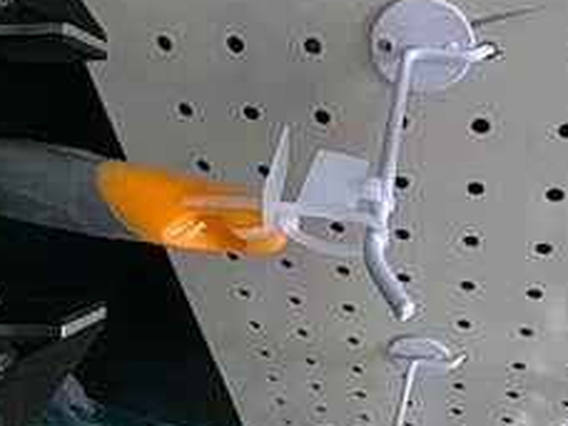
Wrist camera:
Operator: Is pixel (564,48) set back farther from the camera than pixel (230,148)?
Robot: No.
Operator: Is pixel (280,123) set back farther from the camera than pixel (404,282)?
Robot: No.
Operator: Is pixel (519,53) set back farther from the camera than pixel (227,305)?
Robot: No.
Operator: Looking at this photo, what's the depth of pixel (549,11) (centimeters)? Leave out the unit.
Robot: 14.9
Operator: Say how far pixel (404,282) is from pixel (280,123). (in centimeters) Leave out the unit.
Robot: 10.0
